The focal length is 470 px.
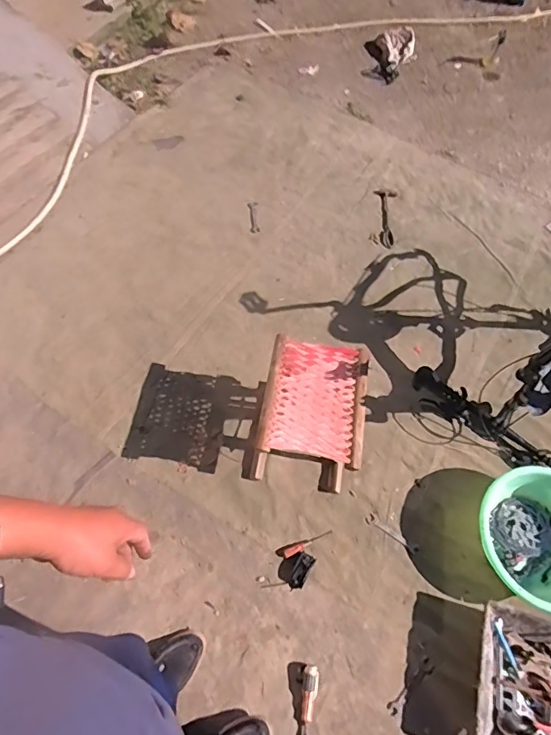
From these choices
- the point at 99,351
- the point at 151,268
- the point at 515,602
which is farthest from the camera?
the point at 151,268

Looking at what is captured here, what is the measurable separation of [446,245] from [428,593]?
1166 mm

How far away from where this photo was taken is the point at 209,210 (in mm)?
1756

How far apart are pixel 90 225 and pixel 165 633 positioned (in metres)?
1.39

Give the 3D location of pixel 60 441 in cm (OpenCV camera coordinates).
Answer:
(-63.9, 21.9, 138.6)

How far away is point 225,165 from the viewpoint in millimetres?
1804

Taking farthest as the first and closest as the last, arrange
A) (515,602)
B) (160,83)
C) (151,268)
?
(160,83) > (151,268) > (515,602)

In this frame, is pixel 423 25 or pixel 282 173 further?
pixel 423 25

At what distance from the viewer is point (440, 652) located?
1.16 meters

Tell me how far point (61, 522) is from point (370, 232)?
4.992 ft

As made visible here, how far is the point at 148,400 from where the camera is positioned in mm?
1452

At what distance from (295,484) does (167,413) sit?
444 mm

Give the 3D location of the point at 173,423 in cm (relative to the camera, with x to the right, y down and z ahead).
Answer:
(-30.9, 17.0, 141.7)

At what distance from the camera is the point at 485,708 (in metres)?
1.04

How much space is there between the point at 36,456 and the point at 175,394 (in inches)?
17.11

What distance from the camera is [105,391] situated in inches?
57.25

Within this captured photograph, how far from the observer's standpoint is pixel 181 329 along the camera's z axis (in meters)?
1.56

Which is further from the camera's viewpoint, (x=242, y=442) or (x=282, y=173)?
(x=282, y=173)

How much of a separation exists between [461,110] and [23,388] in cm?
202.1

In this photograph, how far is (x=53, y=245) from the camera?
170.3 centimetres

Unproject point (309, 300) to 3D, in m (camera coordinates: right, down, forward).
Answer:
(0.119, -0.234, 1.623)

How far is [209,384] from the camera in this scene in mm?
1474

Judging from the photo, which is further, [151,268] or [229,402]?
[151,268]
